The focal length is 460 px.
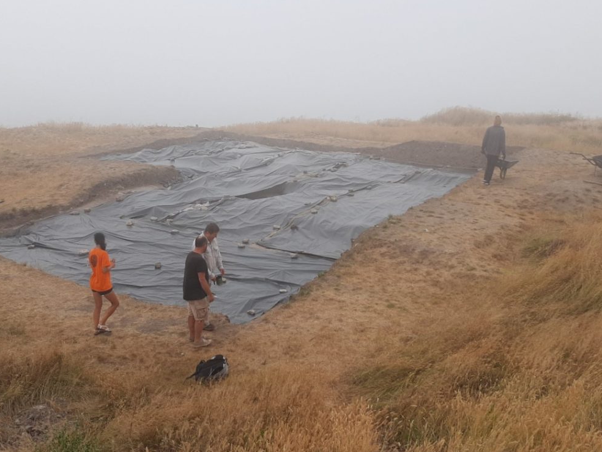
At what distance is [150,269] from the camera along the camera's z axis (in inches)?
293

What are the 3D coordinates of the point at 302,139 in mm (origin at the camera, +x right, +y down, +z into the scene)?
(61, -3442, 18492)

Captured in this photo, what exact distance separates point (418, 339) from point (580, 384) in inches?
71.6

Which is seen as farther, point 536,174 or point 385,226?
point 536,174

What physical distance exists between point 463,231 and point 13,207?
942 centimetres

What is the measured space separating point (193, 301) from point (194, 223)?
4.46 m

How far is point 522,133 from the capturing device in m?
17.5

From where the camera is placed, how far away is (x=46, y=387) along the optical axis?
389cm

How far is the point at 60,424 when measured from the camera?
3421 mm

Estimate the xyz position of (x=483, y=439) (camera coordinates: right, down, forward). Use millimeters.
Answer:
(1084, 1266, 2729)

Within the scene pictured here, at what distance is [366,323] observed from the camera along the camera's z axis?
567 centimetres

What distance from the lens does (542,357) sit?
3687 mm

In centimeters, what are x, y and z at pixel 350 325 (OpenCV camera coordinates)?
(61, 122, 563)

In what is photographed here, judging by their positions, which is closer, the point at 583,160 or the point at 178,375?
the point at 178,375

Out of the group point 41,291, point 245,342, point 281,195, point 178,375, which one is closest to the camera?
point 178,375

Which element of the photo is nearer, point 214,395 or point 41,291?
point 214,395

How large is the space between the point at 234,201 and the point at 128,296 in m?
4.06

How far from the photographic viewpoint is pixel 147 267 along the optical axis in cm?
748

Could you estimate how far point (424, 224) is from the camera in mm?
8894

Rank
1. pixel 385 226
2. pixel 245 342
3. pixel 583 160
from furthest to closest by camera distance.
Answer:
pixel 583 160 > pixel 385 226 > pixel 245 342

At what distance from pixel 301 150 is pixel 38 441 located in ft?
40.5

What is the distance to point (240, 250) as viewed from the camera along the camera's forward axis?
8.03 m

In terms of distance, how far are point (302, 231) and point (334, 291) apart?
2279mm
